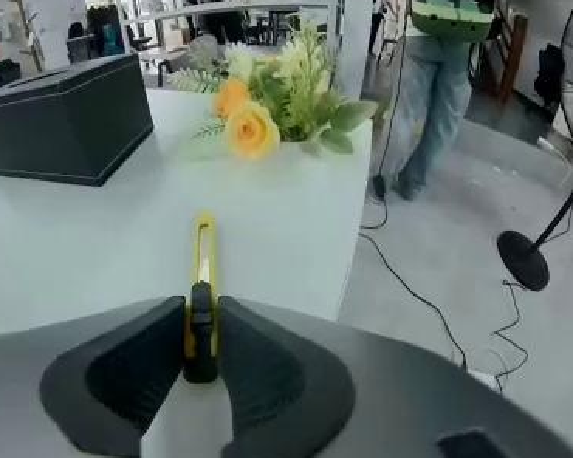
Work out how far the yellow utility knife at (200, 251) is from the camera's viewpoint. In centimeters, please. 13.1 cm.
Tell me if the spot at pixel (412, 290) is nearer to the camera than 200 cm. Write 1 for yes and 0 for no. 1
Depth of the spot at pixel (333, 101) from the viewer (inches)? 7.6 in.
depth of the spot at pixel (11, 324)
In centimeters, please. 7.1 cm.
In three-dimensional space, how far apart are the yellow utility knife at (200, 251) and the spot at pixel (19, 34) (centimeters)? 546.2 cm.
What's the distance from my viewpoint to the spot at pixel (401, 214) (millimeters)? 1394 mm.
